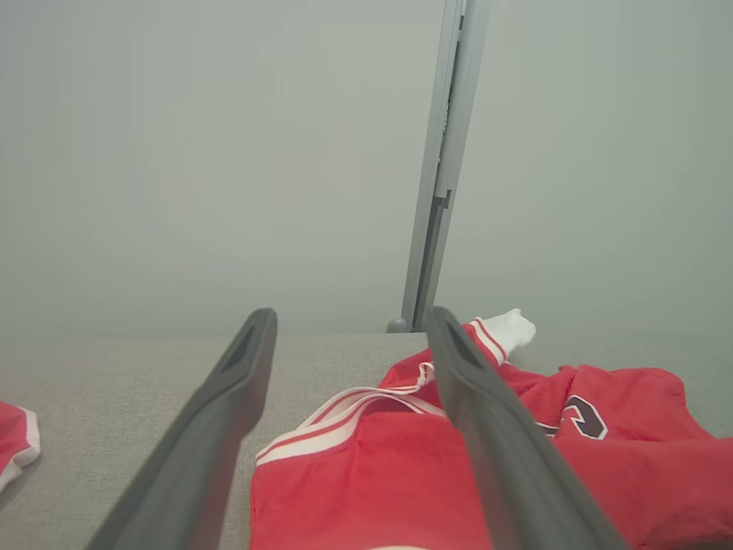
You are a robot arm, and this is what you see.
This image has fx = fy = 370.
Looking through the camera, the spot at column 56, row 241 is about 559 mm away.
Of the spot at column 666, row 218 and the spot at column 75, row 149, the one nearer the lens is the spot at column 75, row 149.
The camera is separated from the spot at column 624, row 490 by 201 mm.
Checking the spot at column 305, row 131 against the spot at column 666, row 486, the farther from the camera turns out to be the spot at column 305, row 131.
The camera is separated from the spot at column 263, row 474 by 227 mm.
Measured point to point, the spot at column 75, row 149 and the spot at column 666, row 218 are 1100 mm apart.
